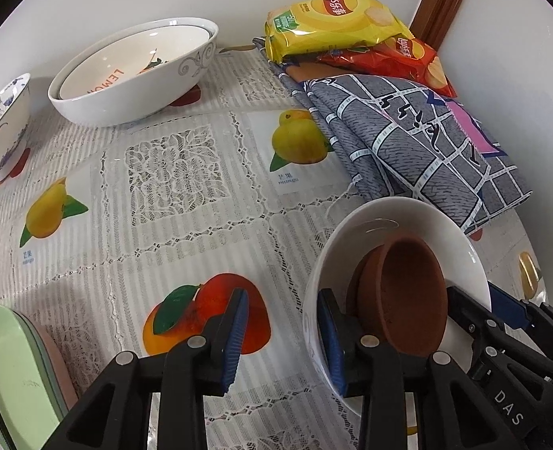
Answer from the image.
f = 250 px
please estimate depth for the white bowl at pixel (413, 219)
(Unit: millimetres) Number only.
130
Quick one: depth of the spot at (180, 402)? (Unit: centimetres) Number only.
4.8
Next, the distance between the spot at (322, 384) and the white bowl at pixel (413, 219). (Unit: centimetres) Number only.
11.7
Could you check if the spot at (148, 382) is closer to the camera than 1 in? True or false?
False.
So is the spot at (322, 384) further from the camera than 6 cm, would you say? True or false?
True.
